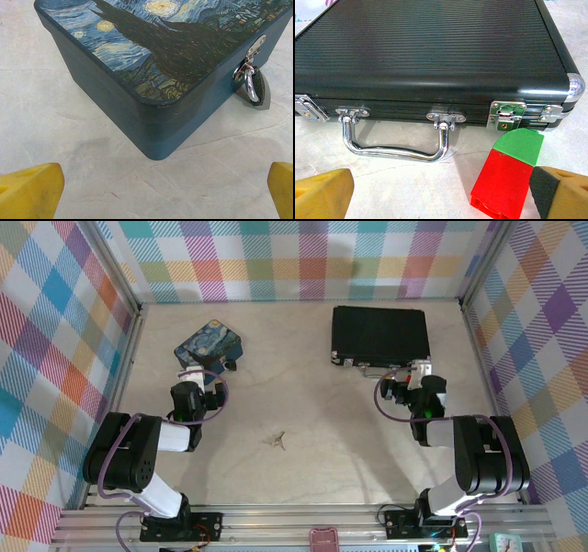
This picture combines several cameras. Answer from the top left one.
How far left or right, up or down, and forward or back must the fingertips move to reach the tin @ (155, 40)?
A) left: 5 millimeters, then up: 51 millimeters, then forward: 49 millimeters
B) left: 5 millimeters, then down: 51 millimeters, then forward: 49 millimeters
A
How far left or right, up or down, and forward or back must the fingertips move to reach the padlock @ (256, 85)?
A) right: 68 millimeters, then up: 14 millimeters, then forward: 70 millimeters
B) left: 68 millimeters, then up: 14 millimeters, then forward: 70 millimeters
A
